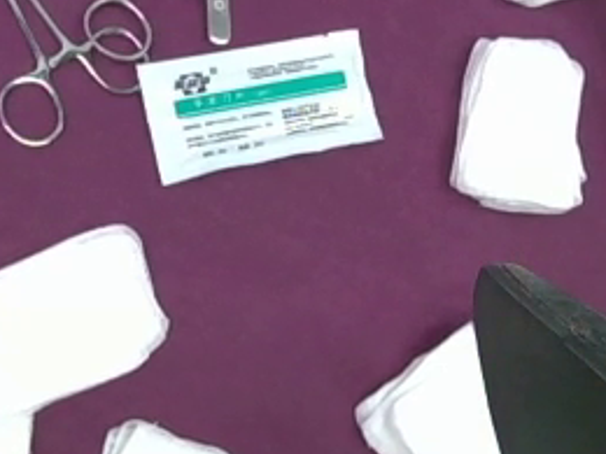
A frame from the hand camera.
Tell which is farther away: the surface at <562, 345> or the surface at <164, 254>. Tell me briefly.
The surface at <164, 254> is further.

Estimate how far the surface at <278, 371> lies from the surface at <164, 254> in the physical scene. Measure in centimeters. Round it. Tell me briefly.
Around 6 cm.

Where along the depth axis is the surface at <199, 224>, counting from the camera in centimeters? Round it. Tell me briefly.
Approximately 36 cm.

Kindly provide the distance between the surface at <61, 82> and the surface at <199, 224>. Measure in centimeters. Round it. Tell me briefly.
I'd say 8 cm.

How far off is the surface at <61, 82> from whoever took this picture in centimeters? Round it. Tell me briefly.
Somewhere near 35 cm.

In the actual world, the surface at <504, 236> is how far from the surface at <562, 345> in centimeters? Round it. Tell me briefly.
roughly 29 cm

What is the distance between the camera and the surface at <278, 371> in centimeters? Round it. Tell me briefly.
36 cm.

